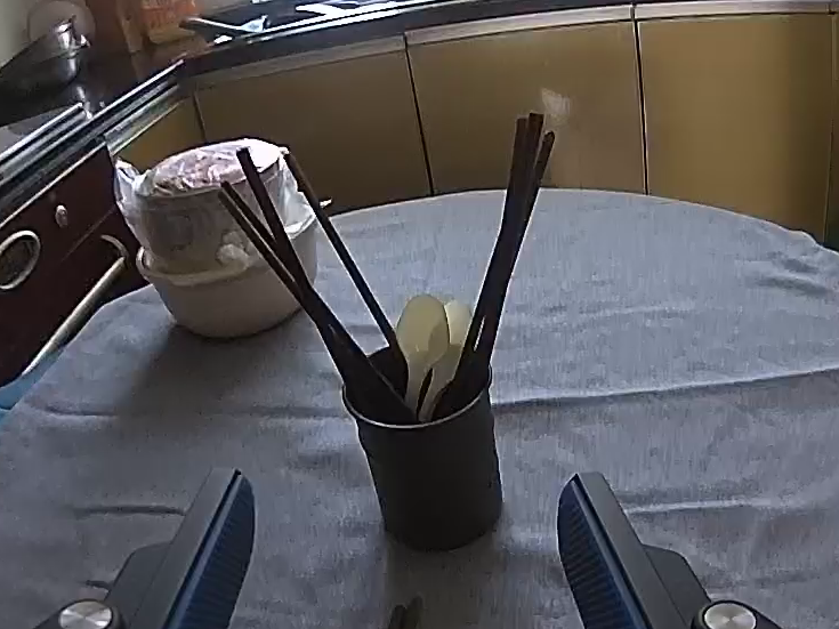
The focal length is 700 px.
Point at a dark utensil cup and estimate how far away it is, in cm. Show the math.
Pixel: (434, 474)
Opposite edges: (370, 472), (496, 457)
Size in pixels = √((496 − 370)² + (472 − 457)²) = 127 px
Actual size ≈ 7.0 cm
Depth = focal length × actual size ÷ size in pixels = 700 × 7.0 ÷ 127 = 38.6 cm
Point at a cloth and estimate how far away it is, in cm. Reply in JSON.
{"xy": [701, 356], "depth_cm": 50.1}
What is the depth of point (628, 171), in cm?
130.8
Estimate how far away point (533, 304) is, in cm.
61.1
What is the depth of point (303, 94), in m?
1.278
